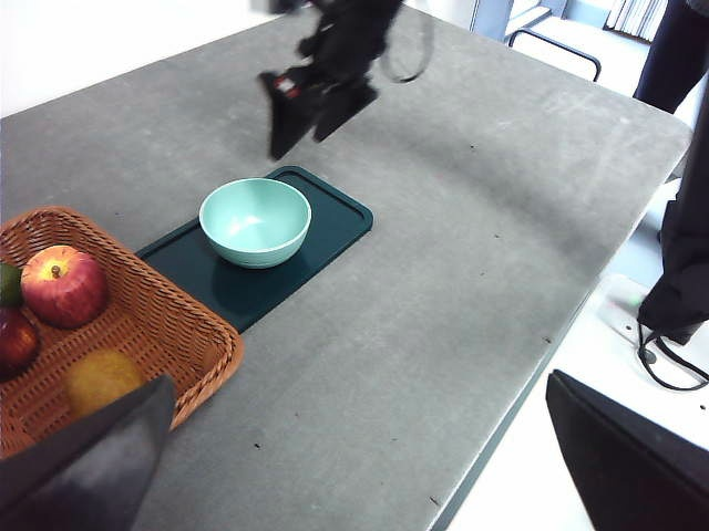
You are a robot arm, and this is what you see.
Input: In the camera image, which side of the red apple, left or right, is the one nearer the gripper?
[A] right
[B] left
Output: A
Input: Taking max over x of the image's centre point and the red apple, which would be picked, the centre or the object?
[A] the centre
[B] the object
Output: A
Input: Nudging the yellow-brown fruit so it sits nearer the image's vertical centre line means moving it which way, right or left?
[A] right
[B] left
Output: A
